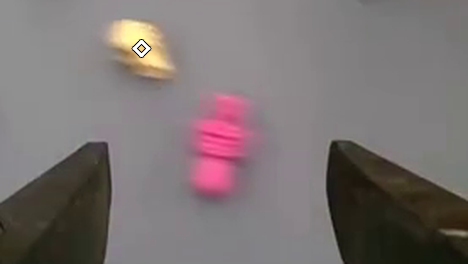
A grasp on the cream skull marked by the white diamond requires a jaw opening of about 20 mm.
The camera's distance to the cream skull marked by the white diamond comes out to 198 mm.
